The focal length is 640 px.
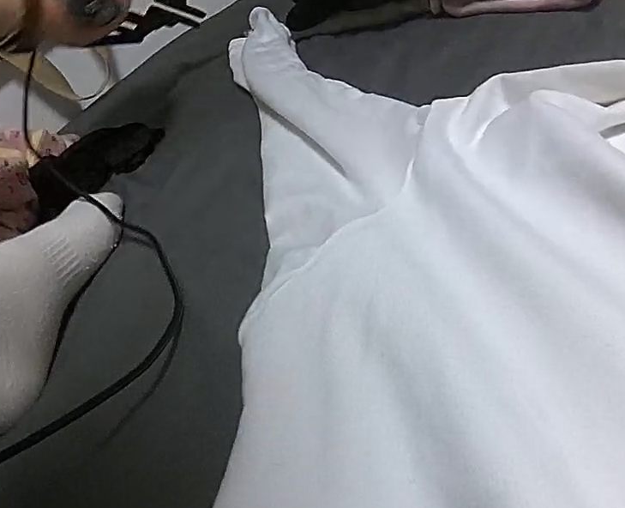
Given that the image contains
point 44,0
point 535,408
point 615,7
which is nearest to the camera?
point 535,408

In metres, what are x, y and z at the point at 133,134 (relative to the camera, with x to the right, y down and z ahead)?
(-0.160, -0.114, 0.570)

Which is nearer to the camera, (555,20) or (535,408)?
(535,408)

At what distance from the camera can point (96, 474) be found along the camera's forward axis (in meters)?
0.255

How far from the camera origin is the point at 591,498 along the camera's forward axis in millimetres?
130

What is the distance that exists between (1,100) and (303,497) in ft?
2.708

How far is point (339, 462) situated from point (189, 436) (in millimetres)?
91

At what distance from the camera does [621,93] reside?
0.740ft

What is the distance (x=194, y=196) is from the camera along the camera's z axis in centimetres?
43.4

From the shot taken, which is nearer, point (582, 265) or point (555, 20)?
point (582, 265)

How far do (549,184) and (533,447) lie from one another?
0.339 feet

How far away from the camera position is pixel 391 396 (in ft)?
0.605

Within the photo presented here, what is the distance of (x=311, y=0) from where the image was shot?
549 millimetres

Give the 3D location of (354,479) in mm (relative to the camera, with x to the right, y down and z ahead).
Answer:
(12, 61, 168)

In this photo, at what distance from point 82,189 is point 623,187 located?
453 millimetres

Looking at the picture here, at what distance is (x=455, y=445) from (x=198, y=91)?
55.6 centimetres

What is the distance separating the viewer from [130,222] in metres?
0.450

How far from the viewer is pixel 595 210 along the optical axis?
0.647 ft

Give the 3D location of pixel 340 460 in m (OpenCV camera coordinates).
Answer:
(0.009, 0.057, 0.175)

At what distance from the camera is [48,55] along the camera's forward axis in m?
0.838

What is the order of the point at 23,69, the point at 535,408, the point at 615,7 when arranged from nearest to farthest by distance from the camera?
the point at 535,408 < the point at 615,7 < the point at 23,69

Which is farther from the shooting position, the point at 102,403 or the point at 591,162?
the point at 102,403

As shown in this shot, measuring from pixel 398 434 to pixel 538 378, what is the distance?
4.2 cm
